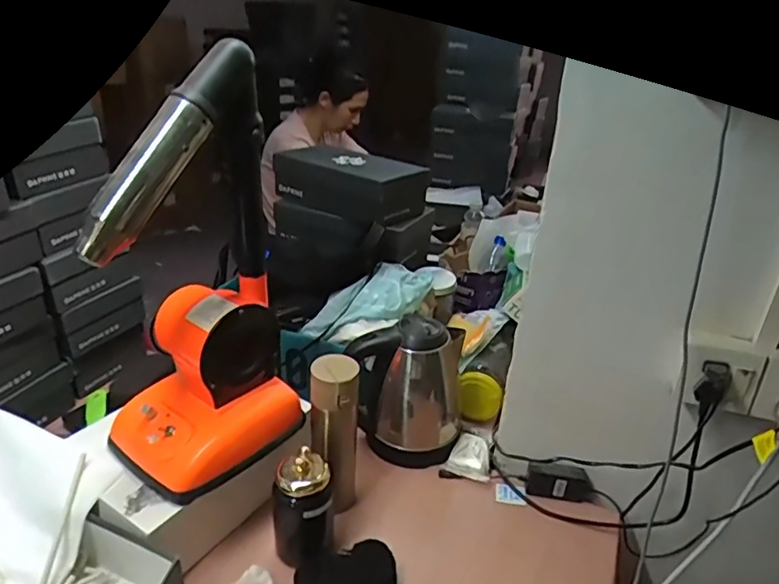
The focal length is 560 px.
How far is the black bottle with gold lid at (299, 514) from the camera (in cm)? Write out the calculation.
Edges: (300, 447), (304, 561)
Actual size ≈ 14.7 cm
Size in the image = √((304 − 300)² + (561 − 447)²) = 114 px
Distance = focal length × actual size ÷ size in the image = 560 × 14.7 ÷ 114 = 72.2 cm
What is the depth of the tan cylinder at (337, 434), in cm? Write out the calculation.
Edges: (341, 354), (336, 514)
Actual size ≈ 22.3 cm
Size in the image = √((341 − 336)² + (514 − 354)²) = 160 px
Distance = focal length × actual size ÷ size in the image = 560 × 22.3 ÷ 160 = 78.0 cm
